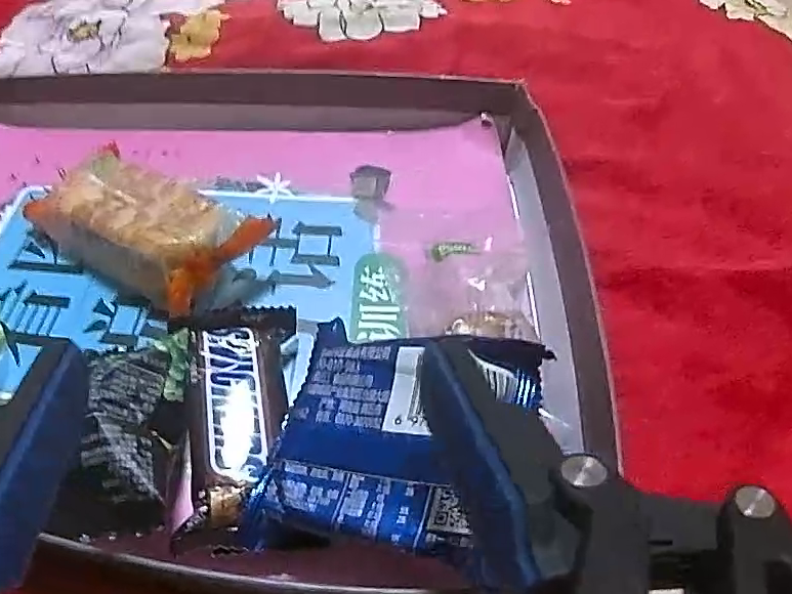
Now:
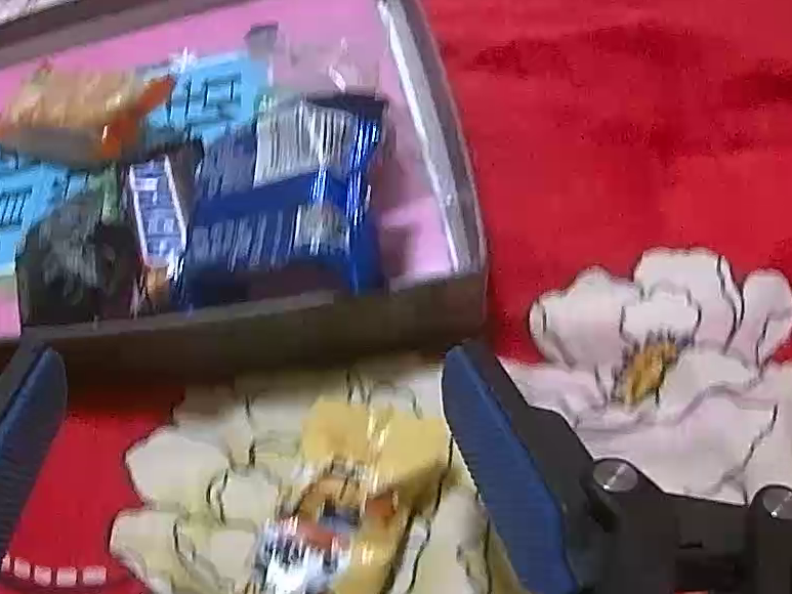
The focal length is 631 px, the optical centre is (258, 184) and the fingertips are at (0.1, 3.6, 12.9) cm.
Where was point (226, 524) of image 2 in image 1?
out of view
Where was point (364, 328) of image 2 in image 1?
out of view
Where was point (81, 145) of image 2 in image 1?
[143, 275]
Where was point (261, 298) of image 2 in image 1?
[358, 567]
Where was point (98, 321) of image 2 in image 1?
[143, 535]
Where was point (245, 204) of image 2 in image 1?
[365, 455]
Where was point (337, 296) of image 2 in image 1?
[443, 591]
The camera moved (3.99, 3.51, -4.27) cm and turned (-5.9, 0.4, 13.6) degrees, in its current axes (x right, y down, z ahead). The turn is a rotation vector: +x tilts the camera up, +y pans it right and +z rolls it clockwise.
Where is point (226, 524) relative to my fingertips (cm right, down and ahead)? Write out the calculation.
Match in image 1: out of view, so can't triangulate
Depth ≈ 15.3 cm
Right of the camera ≈ -0.9 cm
Down from the camera ≈ 9.2 cm
Offset = (right, down, depth) − fingertips = (-0.9, 9.2, 15.3) − (0.1, 3.6, 12.9) = (-1.0, 5.6, 2.4) cm
Between the fingers? no
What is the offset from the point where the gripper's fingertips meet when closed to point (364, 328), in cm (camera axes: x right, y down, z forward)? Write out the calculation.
Match in image 1: out of view, so can't triangulate
Depth ≈ 17.2 cm
Right of the camera = (x − centre x) × depth / focal length = (364 − 258) × 17.2 / 631 = 2.9 cm
Down from the camera = (y − centre y) × depth / focal length = (328 − 184) × 17.2 / 631 = 3.9 cm
Offset = (right, down, depth) − fingertips = (2.9, 3.9, 17.2) − (0.1, 3.6, 12.9) = (2.8, 0.3, 4.3) cm
Between the fingers? no
